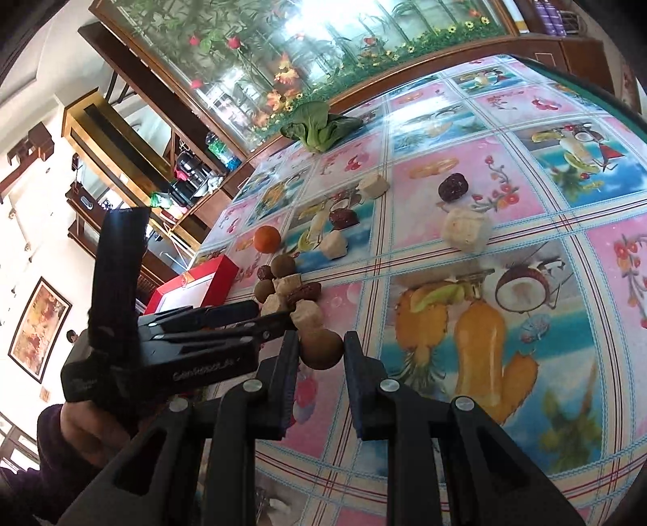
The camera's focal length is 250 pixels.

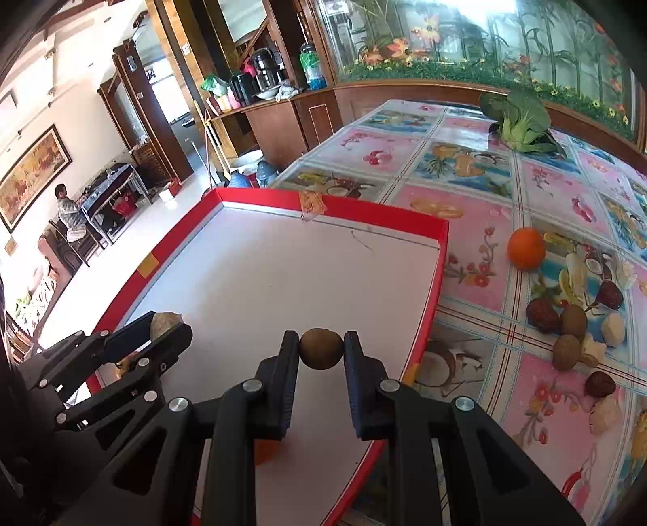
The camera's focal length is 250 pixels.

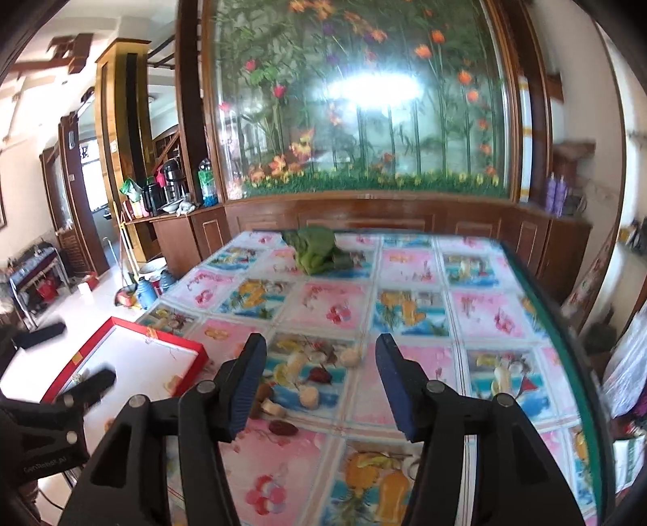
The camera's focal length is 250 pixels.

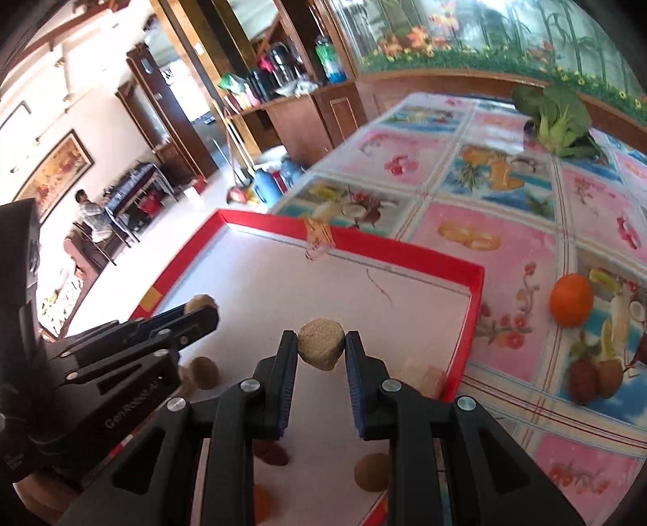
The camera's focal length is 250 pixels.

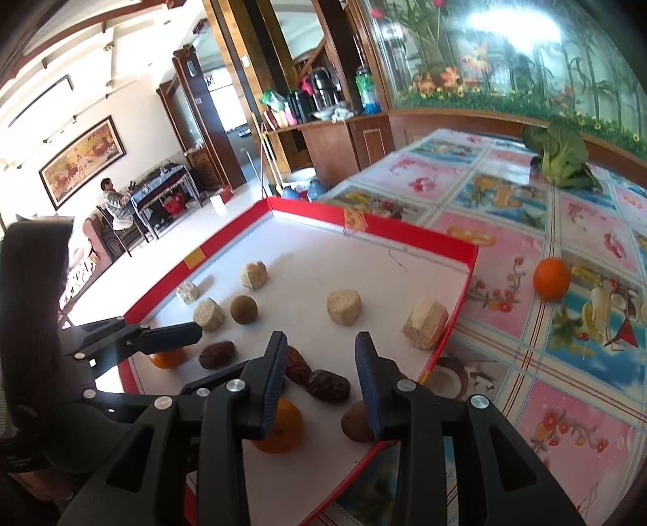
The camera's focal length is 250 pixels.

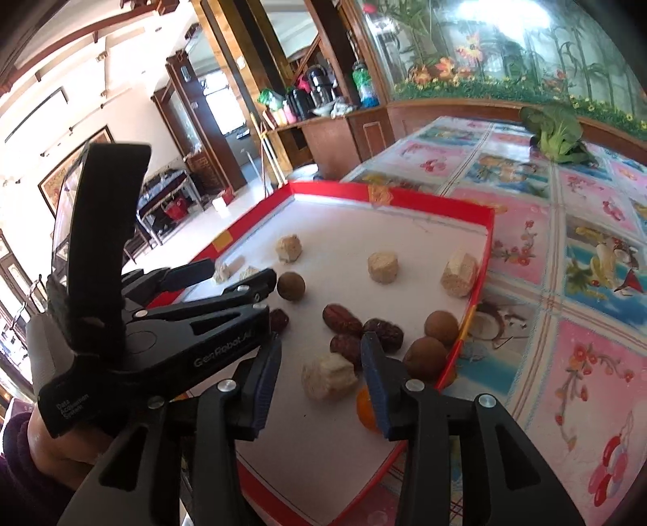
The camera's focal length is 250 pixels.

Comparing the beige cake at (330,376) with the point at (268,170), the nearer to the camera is the beige cake at (330,376).
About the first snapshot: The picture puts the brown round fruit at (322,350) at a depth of 4.2 inches.
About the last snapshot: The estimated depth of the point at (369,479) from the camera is 3.6 inches.
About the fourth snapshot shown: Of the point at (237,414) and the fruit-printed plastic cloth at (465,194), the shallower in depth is the point at (237,414).
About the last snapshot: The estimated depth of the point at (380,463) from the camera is 3.8 inches.
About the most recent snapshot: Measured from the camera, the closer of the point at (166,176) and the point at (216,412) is the point at (216,412).
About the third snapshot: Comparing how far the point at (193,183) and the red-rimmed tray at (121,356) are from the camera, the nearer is the red-rimmed tray at (121,356).
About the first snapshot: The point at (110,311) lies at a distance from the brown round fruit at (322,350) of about 4.2 inches.
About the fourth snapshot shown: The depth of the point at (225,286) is 8.3 inches.
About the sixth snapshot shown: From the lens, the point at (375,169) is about 13.5 inches away.
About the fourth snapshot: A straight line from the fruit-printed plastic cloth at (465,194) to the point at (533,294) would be 4.6 inches long.
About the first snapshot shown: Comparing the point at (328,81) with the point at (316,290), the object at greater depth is the point at (328,81).
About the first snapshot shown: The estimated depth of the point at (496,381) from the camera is 3.4 inches.
